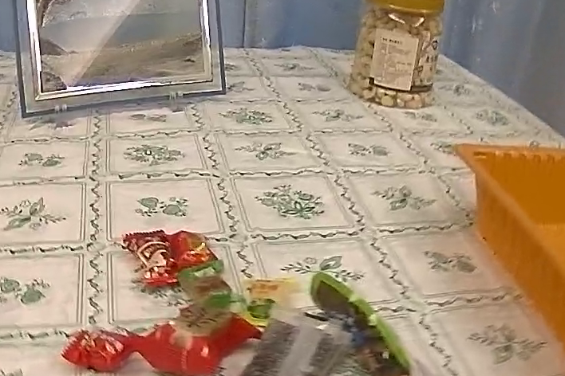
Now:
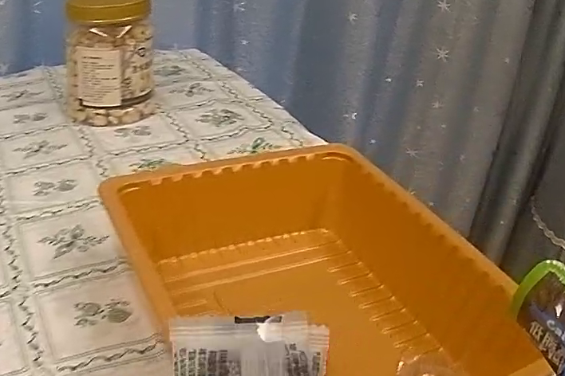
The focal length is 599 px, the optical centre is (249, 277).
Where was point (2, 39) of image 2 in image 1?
[268, 14]
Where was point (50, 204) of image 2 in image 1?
[371, 163]
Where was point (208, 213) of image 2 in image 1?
[530, 192]
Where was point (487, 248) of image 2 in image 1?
out of view
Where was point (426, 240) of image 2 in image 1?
out of view
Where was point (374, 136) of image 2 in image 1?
out of view
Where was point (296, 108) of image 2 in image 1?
hidden
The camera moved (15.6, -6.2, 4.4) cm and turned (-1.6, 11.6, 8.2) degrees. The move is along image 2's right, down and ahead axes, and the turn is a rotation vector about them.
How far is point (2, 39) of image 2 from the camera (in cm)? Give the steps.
In image 1: (268, 14)
Lens distortion: too large to triangulate
Estimated depth ≈ 75.3 cm
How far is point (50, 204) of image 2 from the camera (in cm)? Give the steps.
In image 1: (371, 163)
Lens distortion: too large to triangulate
Estimated depth ≈ 49.1 cm
